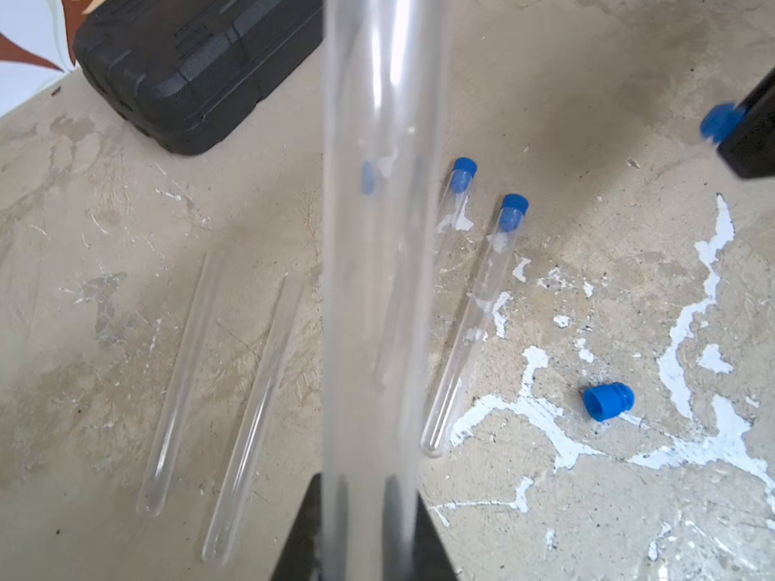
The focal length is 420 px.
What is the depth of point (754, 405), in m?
0.22
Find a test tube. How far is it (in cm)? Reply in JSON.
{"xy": [502, 242], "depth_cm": 27.7}
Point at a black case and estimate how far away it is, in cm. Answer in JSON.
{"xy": [202, 34], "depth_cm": 30.9}
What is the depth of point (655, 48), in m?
0.34
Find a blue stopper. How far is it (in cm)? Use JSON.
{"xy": [610, 398], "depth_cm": 21.4}
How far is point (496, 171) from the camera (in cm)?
30.4
